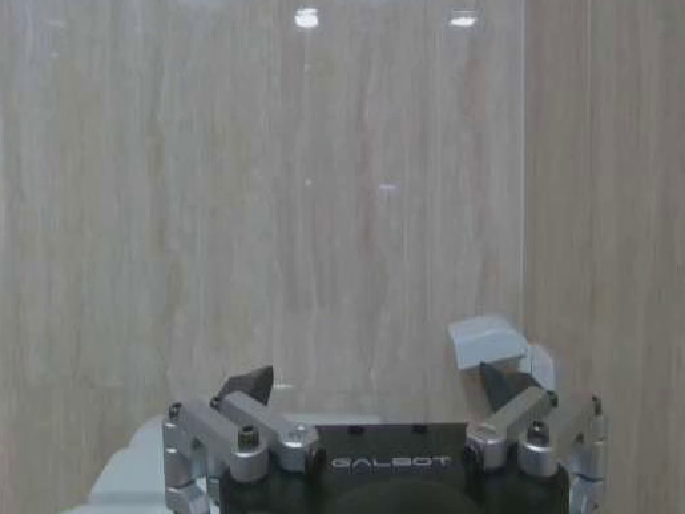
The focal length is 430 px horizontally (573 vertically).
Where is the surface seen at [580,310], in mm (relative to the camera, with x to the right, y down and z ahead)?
(312, 53, 546)

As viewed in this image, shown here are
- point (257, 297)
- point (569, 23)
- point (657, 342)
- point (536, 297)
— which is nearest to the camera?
point (657, 342)

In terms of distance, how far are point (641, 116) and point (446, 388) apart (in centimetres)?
46.2

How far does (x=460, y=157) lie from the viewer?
75.2 centimetres

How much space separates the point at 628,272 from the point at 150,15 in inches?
33.44

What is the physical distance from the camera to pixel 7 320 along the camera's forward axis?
86.2cm

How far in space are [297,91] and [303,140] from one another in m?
0.069

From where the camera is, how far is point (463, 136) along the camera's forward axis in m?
0.751

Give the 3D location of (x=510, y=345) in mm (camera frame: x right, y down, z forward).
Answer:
(252, 99, 634)

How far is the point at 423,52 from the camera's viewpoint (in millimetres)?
759

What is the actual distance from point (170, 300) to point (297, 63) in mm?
407

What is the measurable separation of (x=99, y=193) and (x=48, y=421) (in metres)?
0.346

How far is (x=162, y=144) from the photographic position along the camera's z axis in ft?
2.693

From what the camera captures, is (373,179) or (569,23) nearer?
(569,23)

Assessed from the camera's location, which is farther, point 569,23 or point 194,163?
point 194,163

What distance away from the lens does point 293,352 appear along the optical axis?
0.800 metres

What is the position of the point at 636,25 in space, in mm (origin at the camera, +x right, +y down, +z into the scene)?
(312, -183, 435)

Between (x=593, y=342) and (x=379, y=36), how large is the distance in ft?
1.693

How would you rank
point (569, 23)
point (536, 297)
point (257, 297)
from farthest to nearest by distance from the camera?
1. point (257, 297)
2. point (536, 297)
3. point (569, 23)

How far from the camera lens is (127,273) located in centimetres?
83.3

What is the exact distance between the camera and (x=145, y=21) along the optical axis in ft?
2.709

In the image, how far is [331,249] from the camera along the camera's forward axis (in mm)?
786
